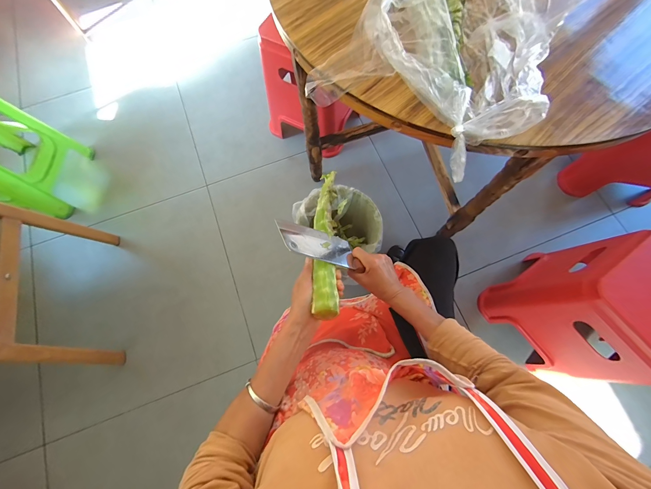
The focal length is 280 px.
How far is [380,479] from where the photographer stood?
202 mm

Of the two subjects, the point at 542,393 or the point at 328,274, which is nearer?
the point at 542,393

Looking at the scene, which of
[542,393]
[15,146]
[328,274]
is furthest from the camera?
[15,146]

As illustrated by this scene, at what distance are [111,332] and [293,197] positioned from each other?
3.045 feet

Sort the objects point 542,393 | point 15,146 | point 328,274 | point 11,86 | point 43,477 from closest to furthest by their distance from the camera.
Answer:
1. point 542,393
2. point 328,274
3. point 43,477
4. point 15,146
5. point 11,86

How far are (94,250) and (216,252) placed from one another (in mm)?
545

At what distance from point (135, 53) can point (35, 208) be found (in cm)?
101.7

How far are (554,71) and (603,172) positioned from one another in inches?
35.54

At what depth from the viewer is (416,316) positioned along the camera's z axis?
1.624 feet

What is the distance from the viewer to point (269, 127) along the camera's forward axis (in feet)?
4.41

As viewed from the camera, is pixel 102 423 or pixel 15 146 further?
pixel 15 146

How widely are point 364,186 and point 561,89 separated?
887 mm

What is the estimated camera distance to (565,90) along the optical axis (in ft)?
1.74

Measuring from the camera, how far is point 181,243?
3.983 feet

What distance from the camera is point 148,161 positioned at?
140.7 centimetres

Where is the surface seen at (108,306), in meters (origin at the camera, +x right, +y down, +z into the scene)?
(-0.891, 0.256, 1.157)

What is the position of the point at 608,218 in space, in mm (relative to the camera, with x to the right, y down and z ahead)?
(1245, -116, 1237)

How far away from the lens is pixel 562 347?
2.734 feet

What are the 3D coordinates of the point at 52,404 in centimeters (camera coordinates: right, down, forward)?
(-103.2, 60.3, 106.2)

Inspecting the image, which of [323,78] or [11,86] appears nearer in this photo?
[323,78]

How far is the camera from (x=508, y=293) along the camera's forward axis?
1.02m

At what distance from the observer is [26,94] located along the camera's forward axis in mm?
1530

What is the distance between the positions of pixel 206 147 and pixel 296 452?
1391 millimetres
